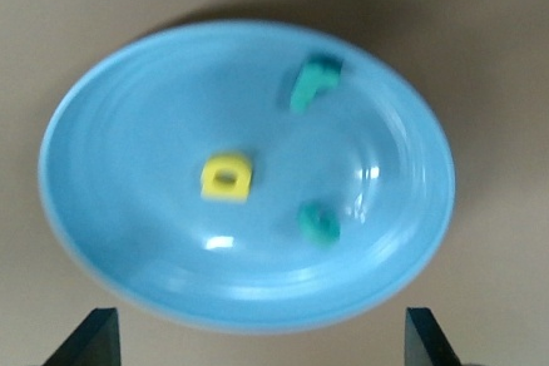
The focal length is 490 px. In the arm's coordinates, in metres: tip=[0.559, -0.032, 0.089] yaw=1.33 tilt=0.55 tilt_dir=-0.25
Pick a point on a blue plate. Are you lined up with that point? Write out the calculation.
Blue plate: pixel (356, 159)
Going straight down, the gripper lands at: (273, 148)
Offset right in the image ≈ 0.041 m
Offset up in the image ≈ -0.007 m
Image right, in the arm's axes = (cos(yaw), sin(yaw)) = (cos(1.33), sin(1.33)) = (0.238, 0.971)
Image up, in the arm's axes = (-sin(yaw), cos(yaw)) = (-0.971, 0.238)
Move = offset right × image right + offset up × image up = 0.041 × (0.238, 0.971) + (-0.007) × (-0.971, 0.238) = (0.017, 0.038) m
Target = tip + move = (0.559, -0.032) + (0.017, 0.038) = (0.576, 0.006) m
Length of the move = √(0.017² + 0.038²) = 0.042 m
Lined up (within 0.02 m)? 0.042 ≥ 0.02, so no
